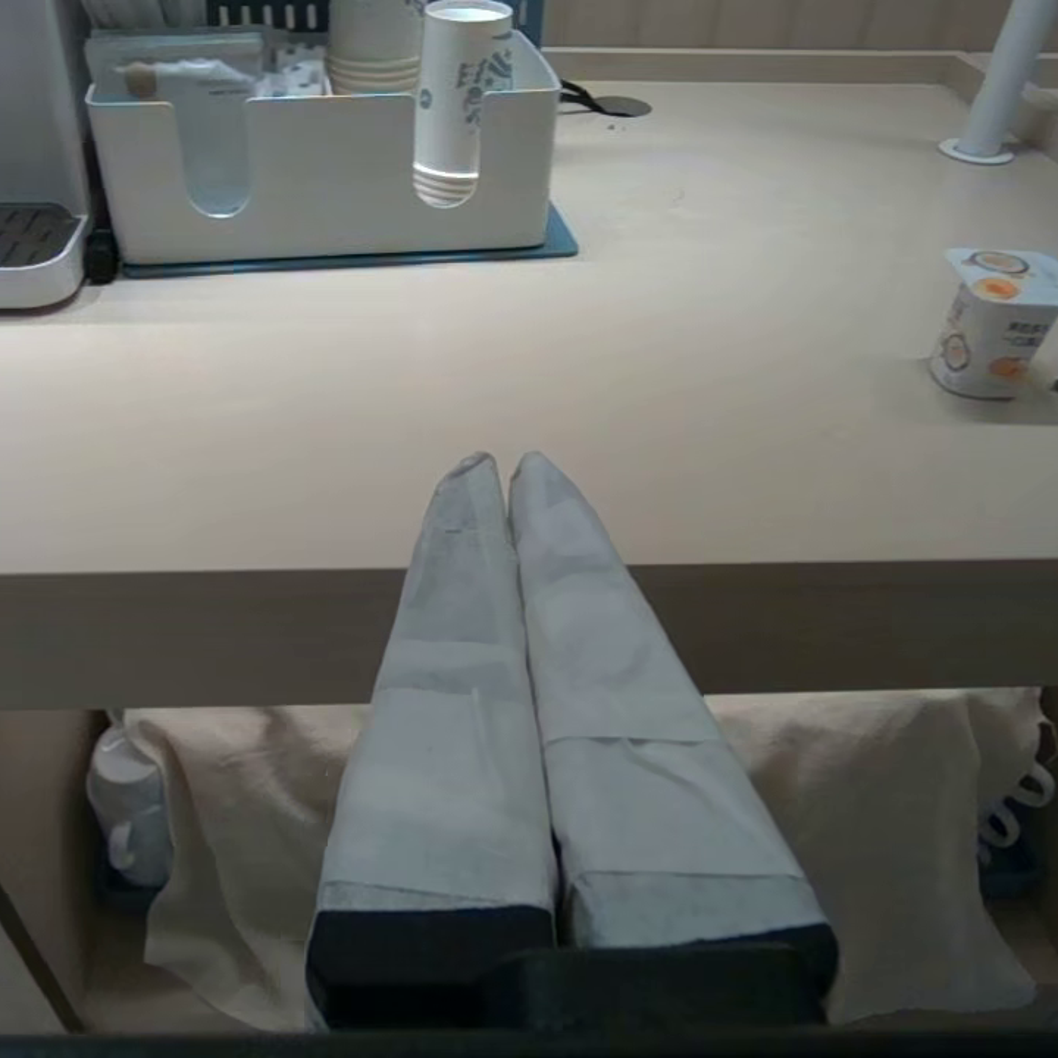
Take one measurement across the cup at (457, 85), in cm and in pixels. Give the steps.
Actual size ≈ 4.7 cm
Edge pixels: (419, 82), (498, 89)
Size in pixels = √((498 − 419)² + (89 − 82)²) = 79 px
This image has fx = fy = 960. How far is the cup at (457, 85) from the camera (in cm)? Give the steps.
Distance = focal length × actual size ÷ size in pixels = 960 × 4.7 ÷ 79 = 57.1 cm
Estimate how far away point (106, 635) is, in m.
0.43
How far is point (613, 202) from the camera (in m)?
0.70
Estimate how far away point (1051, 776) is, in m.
0.76
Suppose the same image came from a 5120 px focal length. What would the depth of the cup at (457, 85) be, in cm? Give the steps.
Distance = focal length × actual size ÷ size in pixels = 5120 × 4.7 ÷ 79 = 304.6 cm
